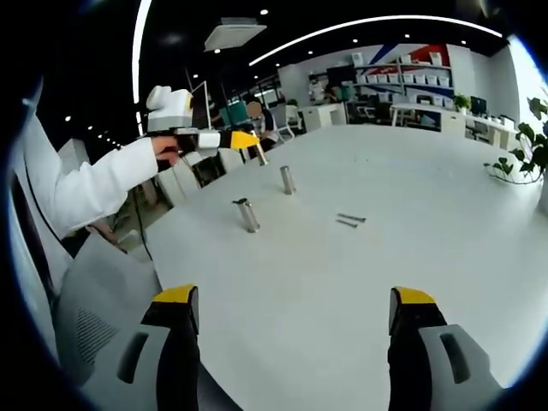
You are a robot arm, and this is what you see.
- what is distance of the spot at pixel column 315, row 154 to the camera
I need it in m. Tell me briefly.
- The depth of the spot at pixel column 315, row 154 is 0.63 metres.
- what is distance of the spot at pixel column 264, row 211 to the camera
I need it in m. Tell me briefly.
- The depth of the spot at pixel column 264, row 211 is 0.39 metres.
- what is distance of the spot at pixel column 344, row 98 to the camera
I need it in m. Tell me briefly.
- The depth of the spot at pixel column 344, row 98 is 3.19 metres.
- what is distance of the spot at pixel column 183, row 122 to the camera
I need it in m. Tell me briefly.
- The depth of the spot at pixel column 183, row 122 is 0.21 metres.
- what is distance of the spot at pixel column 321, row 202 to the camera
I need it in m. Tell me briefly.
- The depth of the spot at pixel column 321, row 202 is 0.36 metres.
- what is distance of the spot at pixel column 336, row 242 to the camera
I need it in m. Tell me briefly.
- The depth of the spot at pixel column 336, row 242 is 0.26 metres.
